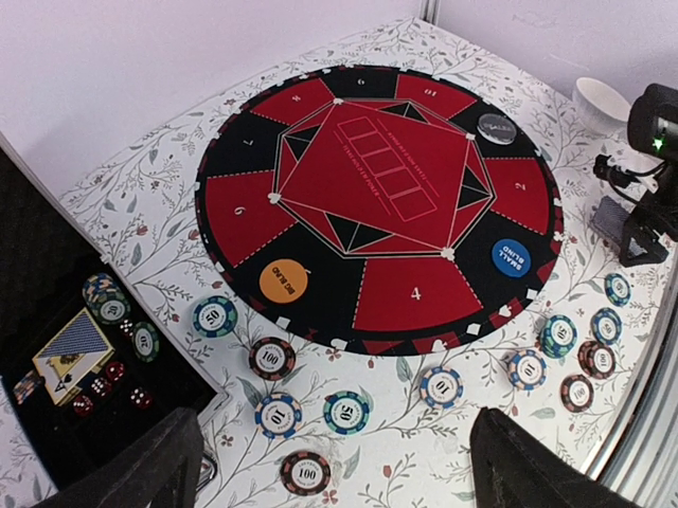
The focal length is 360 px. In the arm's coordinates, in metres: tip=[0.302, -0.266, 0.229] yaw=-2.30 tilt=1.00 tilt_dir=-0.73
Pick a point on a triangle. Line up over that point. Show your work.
Triangle: at (344, 228)
Going straight down, the gripper lands at: (335, 444)
Gap right in the image ≈ 0.009 m
Gap up in the image ≈ 0.223 m
Image right, in the arm's axes = (cos(yaw), sin(yaw)) = (cos(-2.30), sin(-2.30)) = (-0.666, -0.746)
Image up, in the arm's axes = (-sin(yaw), cos(yaw)) = (0.746, -0.666)
Move = gap right × image right + gap up × image up = 0.009 × (-0.666, -0.746) + 0.223 × (0.746, -0.666) = (0.160, -0.155) m
Goal = tip + move = (0.302, -0.266) + (0.160, -0.155) = (0.462, -0.421) m
Length of the move = √(0.160² + (-0.155)²) = 0.223 m
Lined up before moving (within 0.02 m)? 0.223 ≥ 0.02, so no
